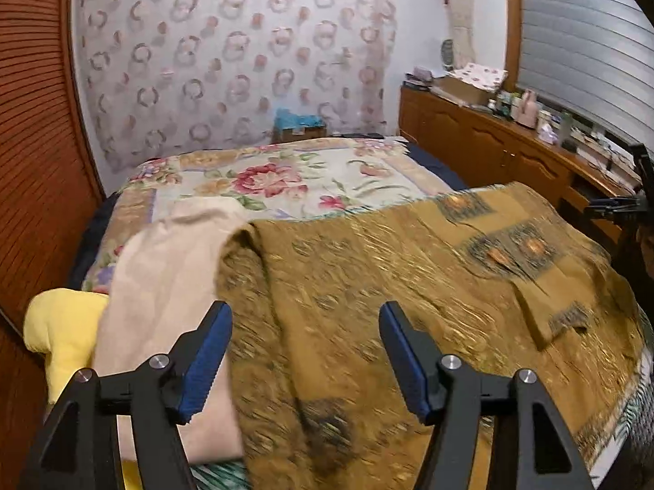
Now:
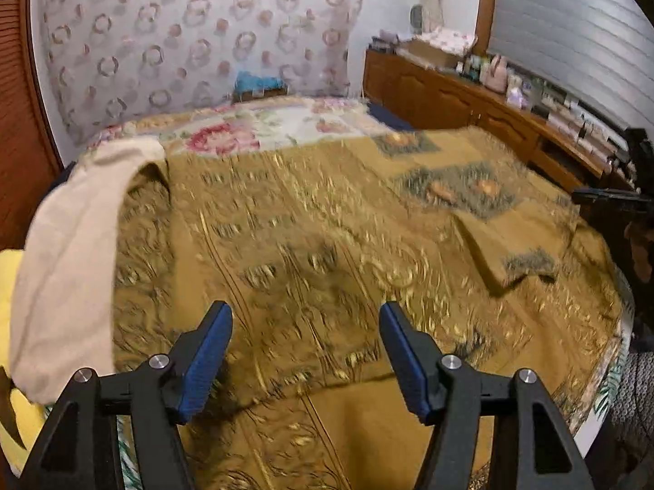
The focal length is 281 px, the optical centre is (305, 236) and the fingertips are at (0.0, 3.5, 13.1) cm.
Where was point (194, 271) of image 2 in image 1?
[307, 344]
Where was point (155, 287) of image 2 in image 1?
[272, 359]
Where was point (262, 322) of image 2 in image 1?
[374, 389]
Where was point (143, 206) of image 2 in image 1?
[243, 276]
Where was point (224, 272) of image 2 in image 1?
[337, 345]
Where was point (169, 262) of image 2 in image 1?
[279, 334]
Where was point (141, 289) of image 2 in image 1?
[259, 362]
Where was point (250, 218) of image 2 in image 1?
[344, 288]
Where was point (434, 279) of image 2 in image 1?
[498, 342]
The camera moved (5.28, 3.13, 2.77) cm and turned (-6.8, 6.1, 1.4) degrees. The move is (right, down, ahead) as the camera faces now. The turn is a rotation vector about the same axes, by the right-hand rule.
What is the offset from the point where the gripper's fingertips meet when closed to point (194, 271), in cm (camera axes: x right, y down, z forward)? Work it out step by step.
Same point in image 1: (307, 344)
Lens distortion: too large to triangulate
Depth by eye ≈ 17.1 cm
Right of the camera ≈ -7.2 cm
Down from the camera ≈ 2.3 cm
Offset = (right, down, depth) − fingertips = (-7.2, 2.3, 17.1) − (0.0, 3.5, 13.1) = (-7.2, -1.2, 4.0) cm
Between the fingers? no
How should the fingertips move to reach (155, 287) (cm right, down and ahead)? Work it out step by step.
Same point in image 1: (272, 359)
Lens distortion: too large to triangulate
Depth by eye ≈ 15.2 cm
Right of the camera ≈ -9.2 cm
Down from the camera ≈ 3.2 cm
Offset = (right, down, depth) − fingertips = (-9.2, 3.2, 15.2) − (0.0, 3.5, 13.1) = (-9.2, -0.3, 2.1) cm
Between the fingers? no
